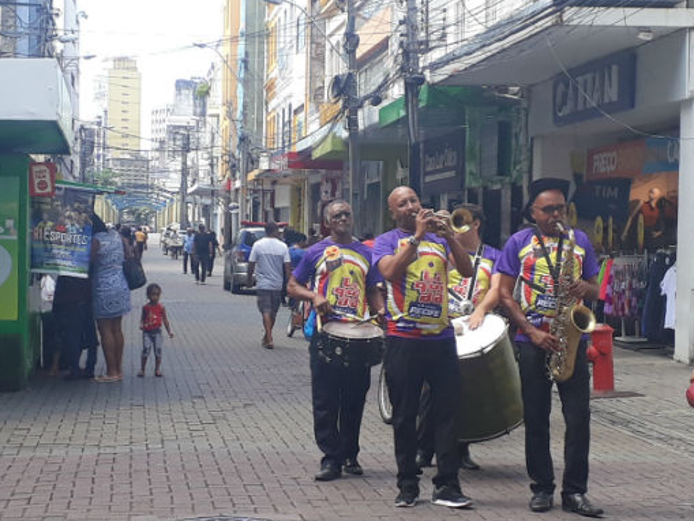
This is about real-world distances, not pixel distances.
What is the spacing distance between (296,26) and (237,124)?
22230mm

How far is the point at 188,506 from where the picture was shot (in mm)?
6937

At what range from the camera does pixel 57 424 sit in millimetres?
10091

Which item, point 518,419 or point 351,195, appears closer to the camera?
point 518,419

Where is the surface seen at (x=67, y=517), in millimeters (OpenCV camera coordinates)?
(-1532, 1409, 6660)

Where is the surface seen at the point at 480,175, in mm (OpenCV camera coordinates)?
(2675, -1706, 24348)

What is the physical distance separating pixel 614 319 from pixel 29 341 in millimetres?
9563

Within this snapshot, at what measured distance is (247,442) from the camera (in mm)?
9324

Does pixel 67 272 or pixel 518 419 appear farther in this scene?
pixel 67 272

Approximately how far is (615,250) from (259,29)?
47.3 metres

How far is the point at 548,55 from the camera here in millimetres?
18009

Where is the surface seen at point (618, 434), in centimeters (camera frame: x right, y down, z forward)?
(232, 149, 1040)

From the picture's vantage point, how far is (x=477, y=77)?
20275 millimetres

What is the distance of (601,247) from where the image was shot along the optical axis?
62.7 ft

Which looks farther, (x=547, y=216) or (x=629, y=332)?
(x=629, y=332)

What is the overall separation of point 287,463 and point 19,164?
5245 mm

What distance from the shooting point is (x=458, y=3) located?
25.8 m

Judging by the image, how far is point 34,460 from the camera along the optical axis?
846 cm

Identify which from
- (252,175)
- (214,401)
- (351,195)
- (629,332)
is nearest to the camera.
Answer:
(214,401)

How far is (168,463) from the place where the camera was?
329 inches

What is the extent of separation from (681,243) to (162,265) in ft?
133

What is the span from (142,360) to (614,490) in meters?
7.19

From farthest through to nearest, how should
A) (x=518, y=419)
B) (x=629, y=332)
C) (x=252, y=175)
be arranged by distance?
(x=252, y=175)
(x=629, y=332)
(x=518, y=419)
